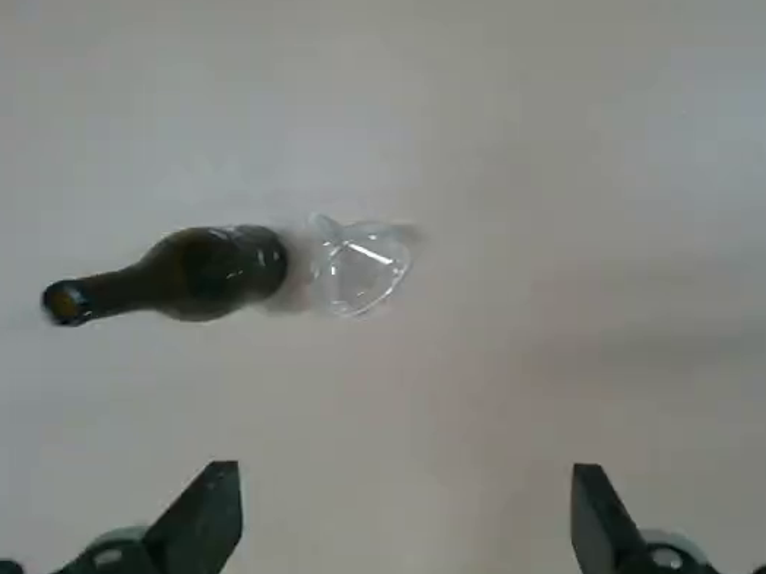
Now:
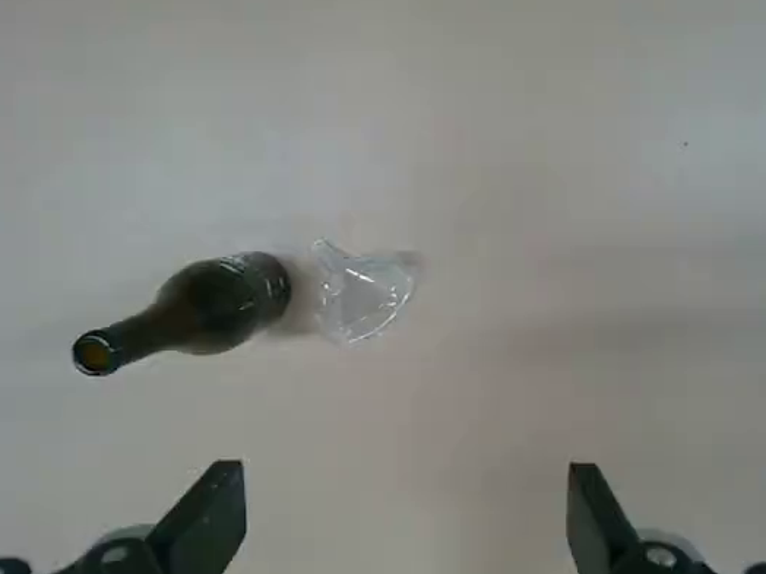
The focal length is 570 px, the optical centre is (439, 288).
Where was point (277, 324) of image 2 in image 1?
[270, 298]
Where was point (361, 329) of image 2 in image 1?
[358, 303]
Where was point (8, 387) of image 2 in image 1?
[9, 360]
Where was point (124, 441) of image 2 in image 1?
[122, 416]
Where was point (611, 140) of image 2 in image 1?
[616, 108]
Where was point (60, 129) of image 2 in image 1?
[60, 101]
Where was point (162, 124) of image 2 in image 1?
[160, 96]
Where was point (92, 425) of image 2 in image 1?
[91, 399]
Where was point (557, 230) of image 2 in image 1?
[560, 201]
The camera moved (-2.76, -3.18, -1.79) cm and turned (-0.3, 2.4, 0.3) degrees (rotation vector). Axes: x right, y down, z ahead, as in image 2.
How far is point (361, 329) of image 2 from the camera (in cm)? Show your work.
In image 1: (358, 303)
Lens distortion: small
Without the rotation = (358, 303) rotated by (0.3, -2.4, -0.3) degrees = (334, 301)
Parallax in y = 301 − 329 = -28 px
Pixels from centre = 301 − 288 = 13 px
Depth = (focal length × move down − pixels from centre × move ahead) ÷ parallax = (570 × (-3.18) − 13 × (-1.79)) ÷ (-28) = (-1812.6 − (-23.27)) ÷ (-28) = -1789.33 ÷ (-28) = 63.9 cm
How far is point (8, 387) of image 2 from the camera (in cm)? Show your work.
In image 1: (9, 360)
Lens distortion: small
Without the rotation = (9, 360) rotated by (0.3, -2.4, -0.3) degrees = (-29, 362)
Parallax in x = -29 − 8 = -37 px
Pixels from centre = -29 − 439 = -468 px
Depth = (focal length × move right − pixels from centre × move ahead) ÷ parallax = (570 × (-2.76) − (-468) × (-1.79)) ÷ (-37) = (-1573.2 − 837.72) ÷ (-37) = -2410.92 ÷ (-37) = 65.2 cm
